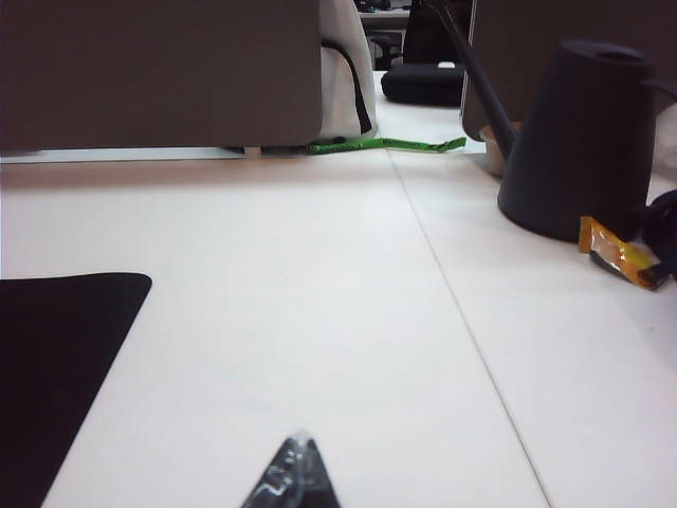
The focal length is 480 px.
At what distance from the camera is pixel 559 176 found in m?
0.470

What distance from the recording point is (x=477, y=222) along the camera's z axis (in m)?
0.522

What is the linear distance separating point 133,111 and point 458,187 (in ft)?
1.445

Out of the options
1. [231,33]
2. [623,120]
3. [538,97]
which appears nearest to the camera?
[623,120]

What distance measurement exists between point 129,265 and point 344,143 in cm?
40.0

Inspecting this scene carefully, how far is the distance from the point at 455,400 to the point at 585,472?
7.8 cm

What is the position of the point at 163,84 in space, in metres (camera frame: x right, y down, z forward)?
(-0.236, -0.220, 0.631)

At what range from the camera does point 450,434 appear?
280 mm

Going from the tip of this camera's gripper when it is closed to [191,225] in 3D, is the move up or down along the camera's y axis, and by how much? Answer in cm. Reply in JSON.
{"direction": "up", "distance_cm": 6.5}

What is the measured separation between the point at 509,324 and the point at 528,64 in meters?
0.430

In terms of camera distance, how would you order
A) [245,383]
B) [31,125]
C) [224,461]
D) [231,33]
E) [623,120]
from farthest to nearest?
[31,125] → [231,33] → [623,120] → [245,383] → [224,461]

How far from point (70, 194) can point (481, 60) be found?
556 millimetres

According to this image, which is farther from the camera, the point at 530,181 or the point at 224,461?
the point at 530,181

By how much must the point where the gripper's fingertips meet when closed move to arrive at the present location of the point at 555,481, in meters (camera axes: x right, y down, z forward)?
(0.120, 0.083, 0.158)

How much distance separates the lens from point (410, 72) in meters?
0.996

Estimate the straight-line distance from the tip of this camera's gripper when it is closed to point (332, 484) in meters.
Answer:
0.177

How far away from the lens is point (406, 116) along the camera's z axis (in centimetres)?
91.3

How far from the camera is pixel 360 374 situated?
32.1 centimetres

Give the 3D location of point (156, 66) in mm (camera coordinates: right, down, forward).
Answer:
(-241, -238, 619)

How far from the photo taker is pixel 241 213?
1.776ft

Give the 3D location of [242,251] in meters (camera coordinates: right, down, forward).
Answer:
(-0.098, -0.001, 0.464)

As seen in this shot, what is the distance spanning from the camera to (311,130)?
677 millimetres

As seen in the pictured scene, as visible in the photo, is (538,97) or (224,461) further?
(538,97)

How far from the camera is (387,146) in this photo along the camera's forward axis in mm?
745

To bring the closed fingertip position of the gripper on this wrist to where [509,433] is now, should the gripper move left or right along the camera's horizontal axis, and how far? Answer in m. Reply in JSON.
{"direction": "right", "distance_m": 0.105}

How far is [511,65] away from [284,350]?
0.520m

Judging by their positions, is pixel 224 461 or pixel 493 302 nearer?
pixel 224 461
